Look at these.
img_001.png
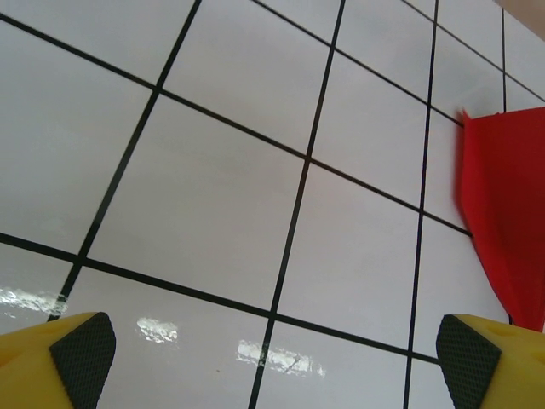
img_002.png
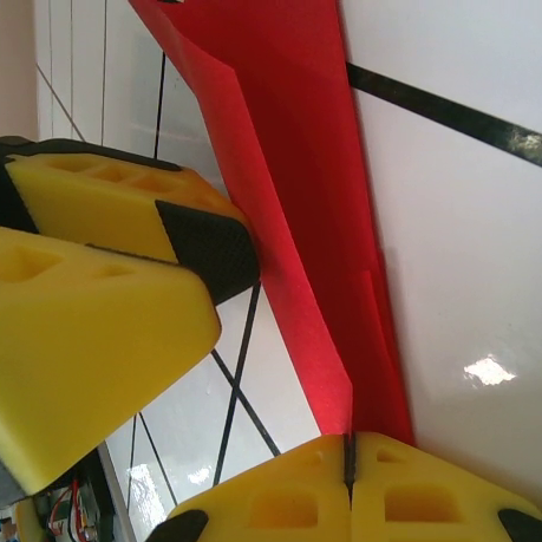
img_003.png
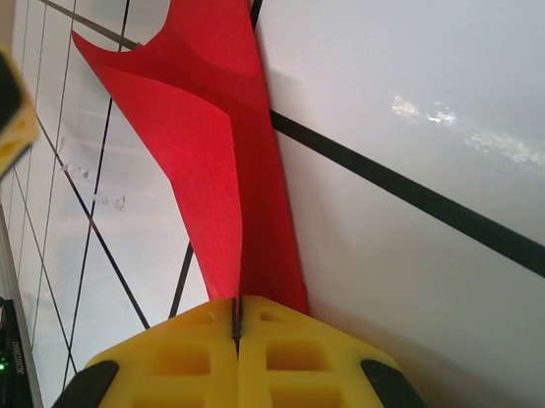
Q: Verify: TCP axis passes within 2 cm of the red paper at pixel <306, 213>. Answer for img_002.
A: nope
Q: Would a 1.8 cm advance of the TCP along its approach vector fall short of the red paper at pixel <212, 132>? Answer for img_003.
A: yep
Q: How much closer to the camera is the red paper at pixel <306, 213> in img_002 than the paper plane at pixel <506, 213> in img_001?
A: 18.5 cm
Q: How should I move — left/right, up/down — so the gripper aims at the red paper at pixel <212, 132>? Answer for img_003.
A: left by 0.7 cm; up by 3.3 cm
